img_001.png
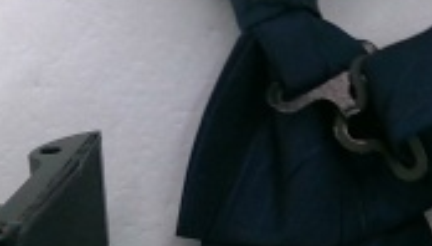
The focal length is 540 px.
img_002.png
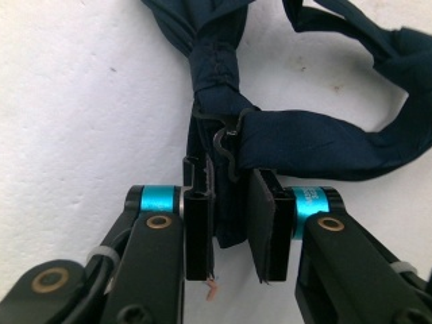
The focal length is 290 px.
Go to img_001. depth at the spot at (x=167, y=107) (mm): 117
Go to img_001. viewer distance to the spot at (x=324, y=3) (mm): 116
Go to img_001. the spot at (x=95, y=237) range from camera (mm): 92
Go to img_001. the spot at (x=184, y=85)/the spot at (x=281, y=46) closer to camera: spot at (x=281, y=46)
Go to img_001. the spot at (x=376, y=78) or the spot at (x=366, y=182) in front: spot at (x=376, y=78)
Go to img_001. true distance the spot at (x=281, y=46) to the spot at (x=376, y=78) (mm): 23
